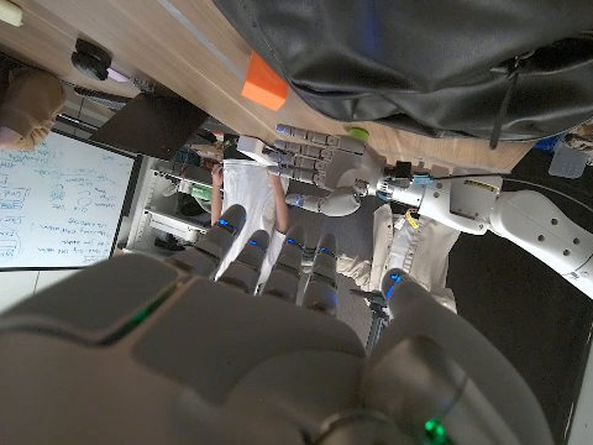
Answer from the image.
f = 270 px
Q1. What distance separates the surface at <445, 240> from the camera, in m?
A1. 1.360m

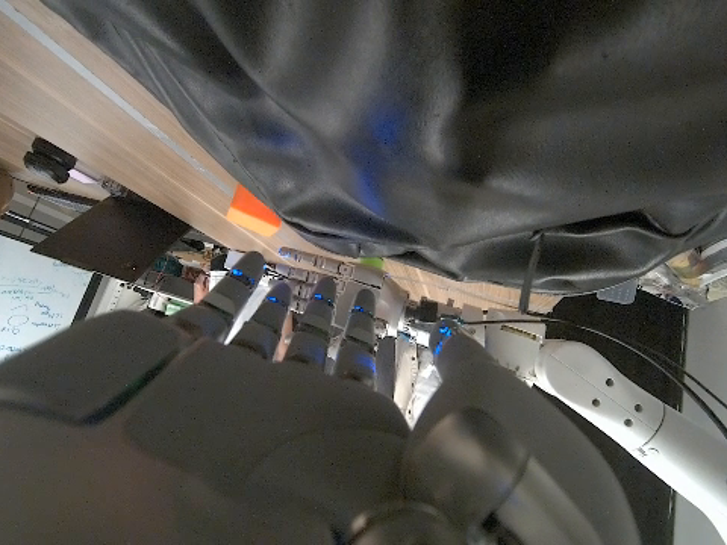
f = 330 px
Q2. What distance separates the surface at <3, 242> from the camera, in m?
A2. 1.522m

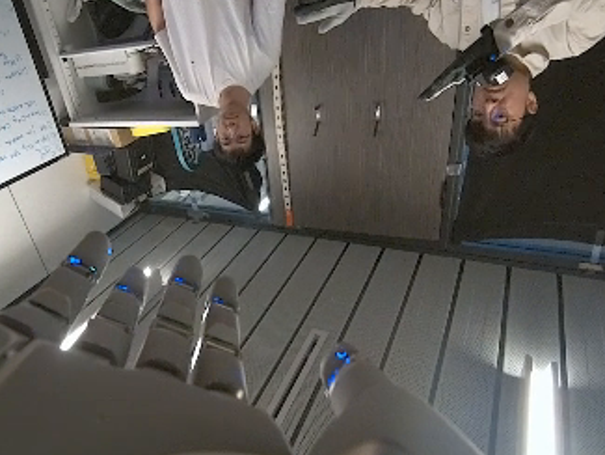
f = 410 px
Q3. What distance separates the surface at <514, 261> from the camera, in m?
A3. 2.123m

